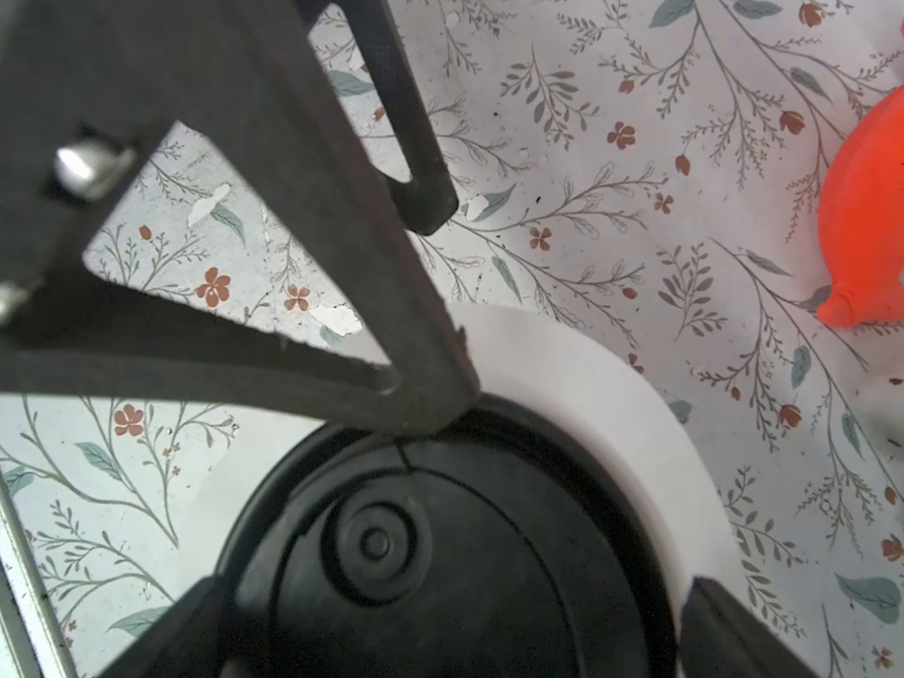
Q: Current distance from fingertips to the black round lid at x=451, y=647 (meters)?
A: 0.008 meters
